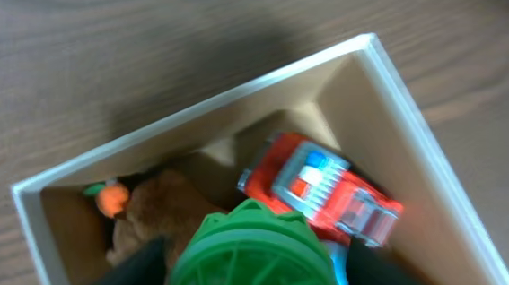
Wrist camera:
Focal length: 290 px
Query: What lateral offset do the fingertips have to make up to be aligned with the green round toy? [cm]
Result: 0.2 cm right
